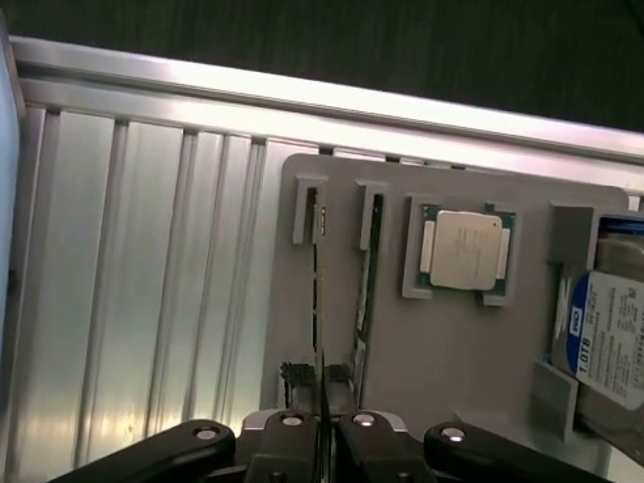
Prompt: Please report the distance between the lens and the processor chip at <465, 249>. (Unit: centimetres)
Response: around 29.0 cm

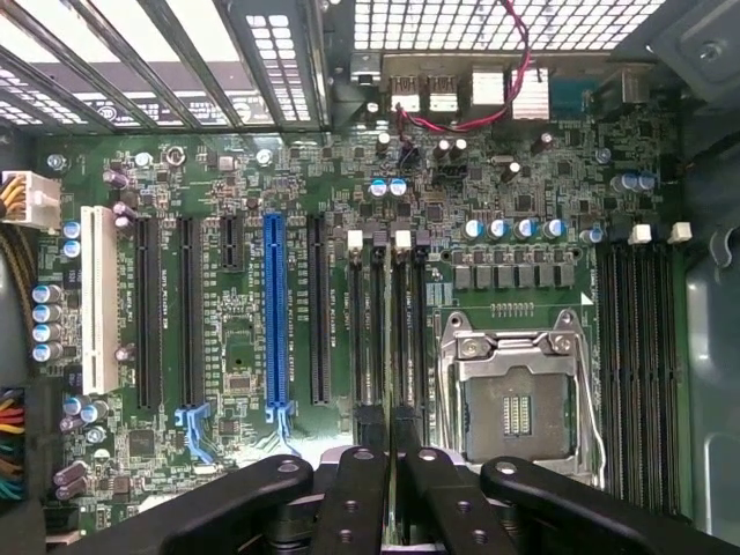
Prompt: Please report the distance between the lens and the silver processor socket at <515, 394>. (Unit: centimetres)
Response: around 22.4 cm

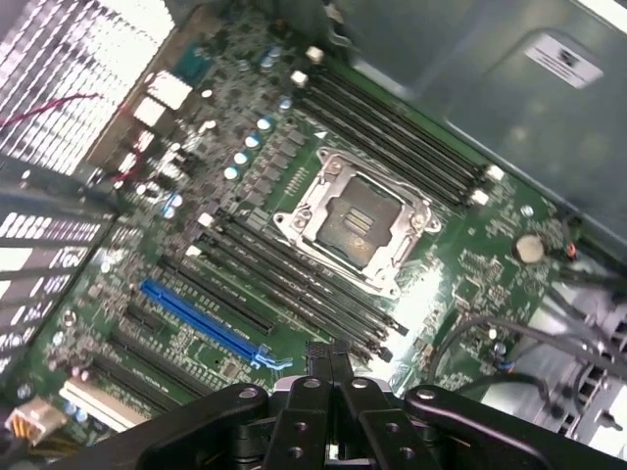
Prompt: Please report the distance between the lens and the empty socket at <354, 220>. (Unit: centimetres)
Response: around 27.2 cm

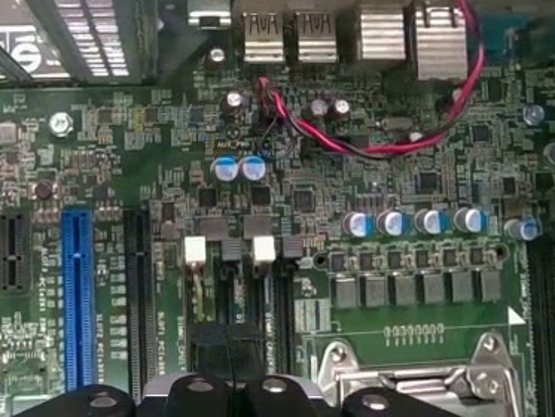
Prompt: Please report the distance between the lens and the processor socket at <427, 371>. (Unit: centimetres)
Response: around 21.5 cm

